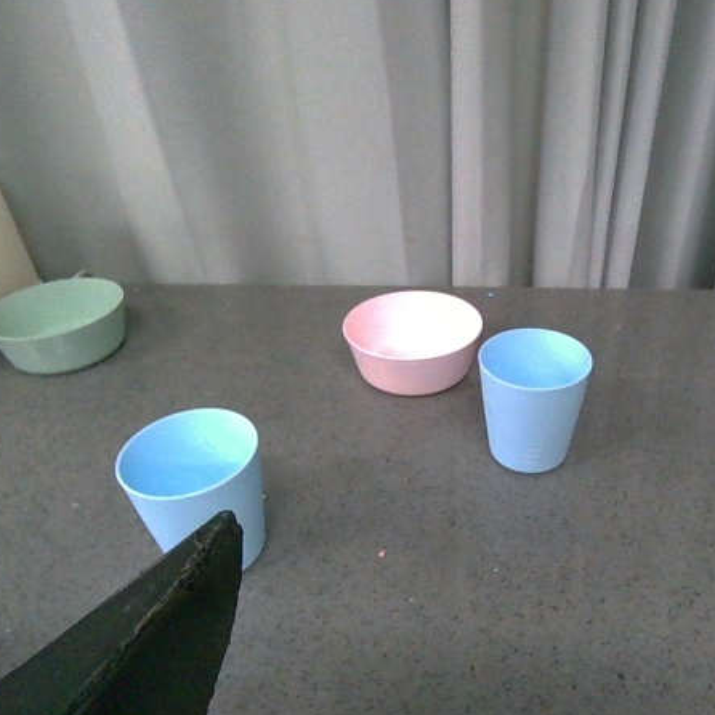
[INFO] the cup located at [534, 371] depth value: 475 millimetres
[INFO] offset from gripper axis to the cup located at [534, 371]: right: 53 millimetres / down: 161 millimetres
